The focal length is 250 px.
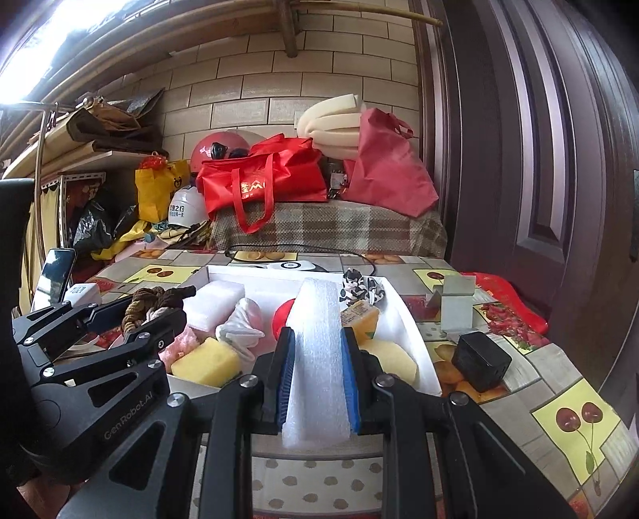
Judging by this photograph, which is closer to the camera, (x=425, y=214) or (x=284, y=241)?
(x=425, y=214)

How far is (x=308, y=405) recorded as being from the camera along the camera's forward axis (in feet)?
0.323

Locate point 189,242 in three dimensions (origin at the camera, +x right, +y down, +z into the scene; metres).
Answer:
(-0.428, -0.097, 0.751)

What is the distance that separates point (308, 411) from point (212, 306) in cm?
18.5

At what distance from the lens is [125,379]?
0.251ft

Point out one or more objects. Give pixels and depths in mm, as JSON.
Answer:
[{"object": "white foam block", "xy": [318, 351], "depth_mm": 115}, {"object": "black-and-white cloth", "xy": [360, 289], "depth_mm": 325}, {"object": "black box", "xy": [481, 358], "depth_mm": 195}, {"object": "yellow sponge", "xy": [205, 361], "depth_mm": 189}, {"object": "grey stand", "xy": [458, 307], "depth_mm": 303}]

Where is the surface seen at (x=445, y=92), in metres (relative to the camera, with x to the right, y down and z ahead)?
(0.447, -0.619, 0.603)

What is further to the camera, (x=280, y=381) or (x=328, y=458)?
(x=328, y=458)

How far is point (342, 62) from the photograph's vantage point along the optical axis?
799mm

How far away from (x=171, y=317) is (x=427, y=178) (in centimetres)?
70.0

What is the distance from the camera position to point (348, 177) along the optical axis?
0.775 meters

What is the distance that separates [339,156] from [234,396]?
0.824 metres

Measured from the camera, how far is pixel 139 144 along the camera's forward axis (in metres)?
0.717

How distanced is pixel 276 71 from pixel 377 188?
0.753 m

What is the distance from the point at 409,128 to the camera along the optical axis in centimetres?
81.4

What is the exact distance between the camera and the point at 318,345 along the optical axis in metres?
0.117

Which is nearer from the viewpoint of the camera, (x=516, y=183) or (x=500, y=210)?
(x=516, y=183)

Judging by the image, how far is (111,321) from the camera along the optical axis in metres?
0.122
